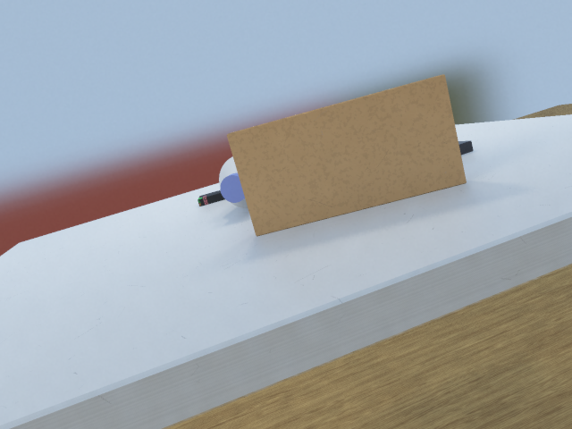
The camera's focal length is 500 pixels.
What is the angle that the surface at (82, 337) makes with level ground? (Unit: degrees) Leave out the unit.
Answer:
0
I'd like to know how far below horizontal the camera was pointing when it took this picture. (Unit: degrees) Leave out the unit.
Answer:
11
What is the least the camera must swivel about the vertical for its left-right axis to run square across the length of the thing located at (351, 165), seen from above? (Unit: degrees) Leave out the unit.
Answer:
84
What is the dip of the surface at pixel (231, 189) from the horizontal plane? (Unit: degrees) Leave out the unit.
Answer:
90
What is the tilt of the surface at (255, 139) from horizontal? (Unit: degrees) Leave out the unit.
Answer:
90
